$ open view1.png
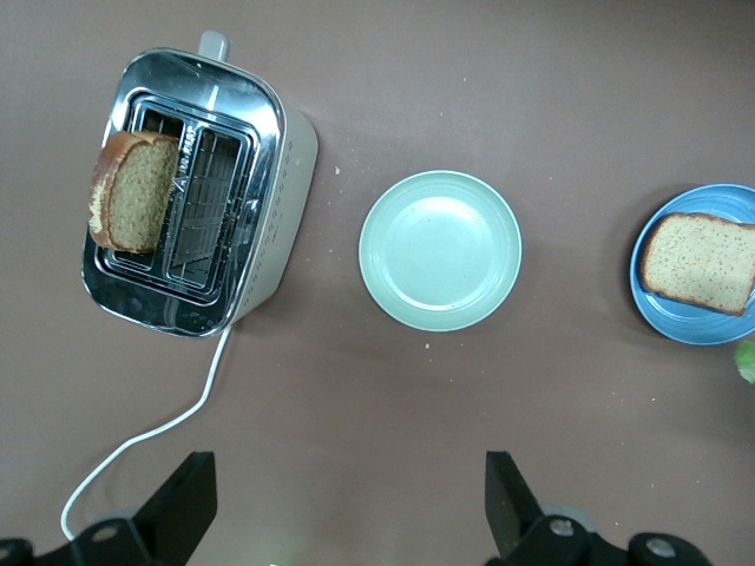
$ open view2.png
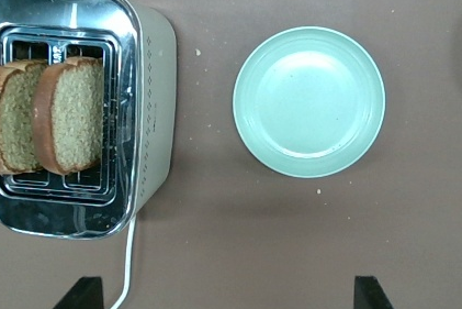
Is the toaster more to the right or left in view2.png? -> left
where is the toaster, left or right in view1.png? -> left
